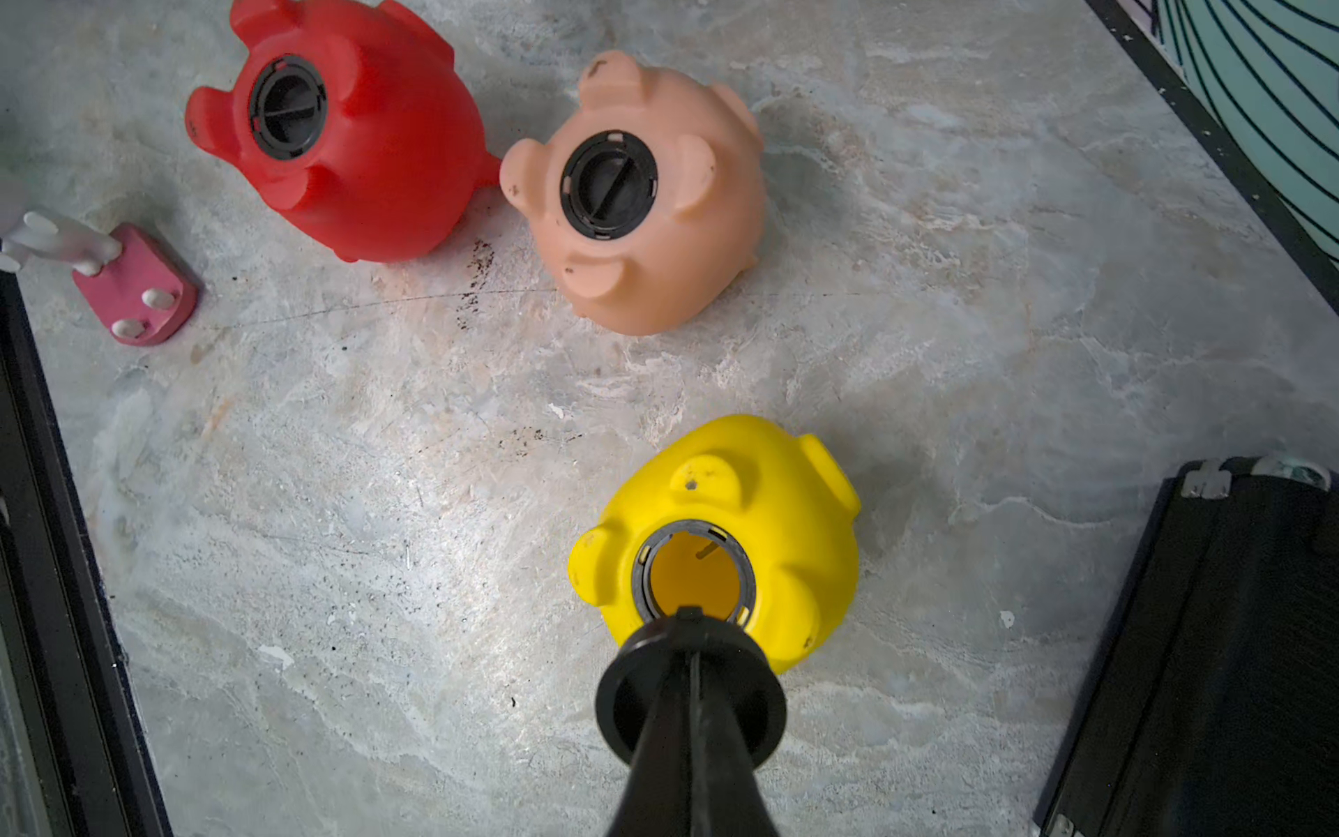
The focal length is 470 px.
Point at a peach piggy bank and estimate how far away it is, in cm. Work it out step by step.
Location: (639, 196)
Endpoints: (550, 270), (742, 101)
Size in pixels = sqrt((742 - 550)^2 + (270 - 101)^2) = 256 px
True size: about 11.4 cm
Depth = focal length * true size / size in pixels = 470 * 11.4 / 256 = 20.9 cm
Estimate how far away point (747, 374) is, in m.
0.29
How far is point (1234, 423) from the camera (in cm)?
27.3
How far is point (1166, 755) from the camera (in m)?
0.20
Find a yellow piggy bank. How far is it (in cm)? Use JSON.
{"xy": [722, 530], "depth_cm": 17.8}
